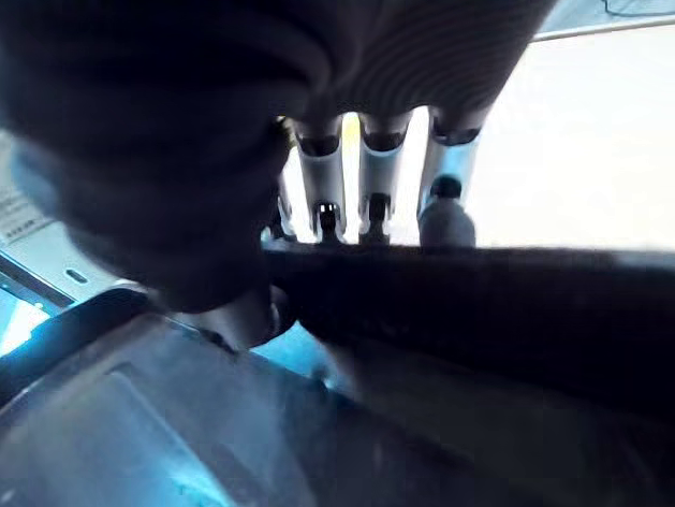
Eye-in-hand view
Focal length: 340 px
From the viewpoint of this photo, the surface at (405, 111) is 9.0 cm away.
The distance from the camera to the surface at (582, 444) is 7.4 cm.
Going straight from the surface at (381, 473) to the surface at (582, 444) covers 4.5 cm.
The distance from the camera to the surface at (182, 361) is 13.8 cm.
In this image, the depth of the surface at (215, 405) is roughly 11.5 cm.
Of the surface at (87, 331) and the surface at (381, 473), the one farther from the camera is the surface at (87, 331).
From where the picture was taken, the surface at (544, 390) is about 8.3 cm away.
